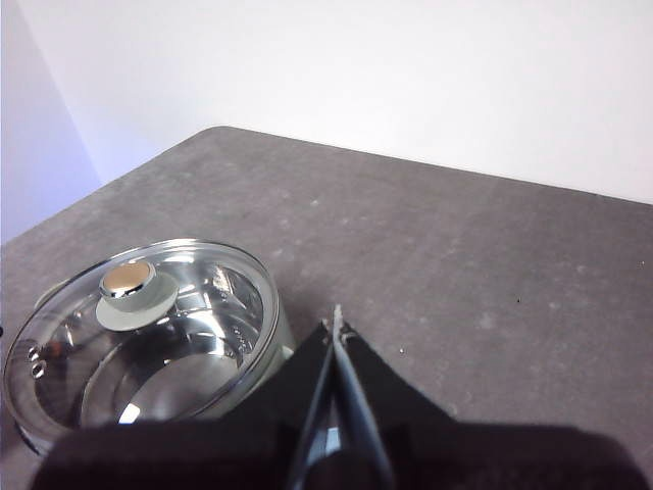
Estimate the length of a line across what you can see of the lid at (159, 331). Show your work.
Real span ≈ 23.0 cm
Edge pixels: (7, 360), (277, 310)
Span in the image = √((277 - 7)² + (360 - 310)²) = 275 px
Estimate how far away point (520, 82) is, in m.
0.698
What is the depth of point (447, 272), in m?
0.625
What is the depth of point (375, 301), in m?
0.596
